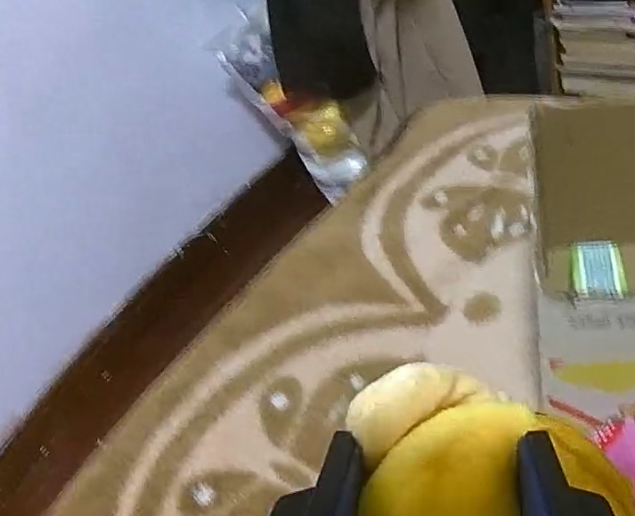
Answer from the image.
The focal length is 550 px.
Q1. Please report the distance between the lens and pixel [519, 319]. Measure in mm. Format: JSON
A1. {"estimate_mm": 312}

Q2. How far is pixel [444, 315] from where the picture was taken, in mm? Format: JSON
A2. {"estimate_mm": 346}

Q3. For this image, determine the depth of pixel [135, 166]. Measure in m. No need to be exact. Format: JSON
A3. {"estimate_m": 1.09}

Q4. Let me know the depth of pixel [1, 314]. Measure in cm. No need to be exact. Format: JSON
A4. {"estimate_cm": 94}

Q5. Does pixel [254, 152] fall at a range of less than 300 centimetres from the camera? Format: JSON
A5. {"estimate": true}

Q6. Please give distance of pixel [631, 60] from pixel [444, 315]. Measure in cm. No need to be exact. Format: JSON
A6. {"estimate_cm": 89}

